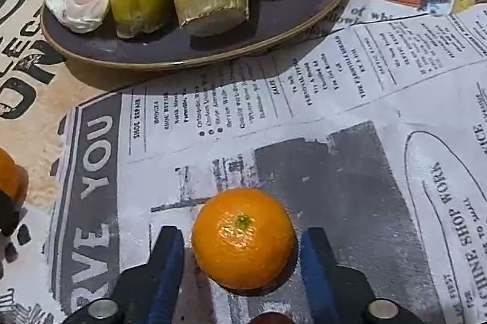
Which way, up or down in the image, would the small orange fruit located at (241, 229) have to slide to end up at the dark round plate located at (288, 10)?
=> Up.
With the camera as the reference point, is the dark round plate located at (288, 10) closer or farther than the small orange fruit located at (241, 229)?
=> Farther.
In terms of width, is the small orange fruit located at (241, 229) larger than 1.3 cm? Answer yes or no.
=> Yes.
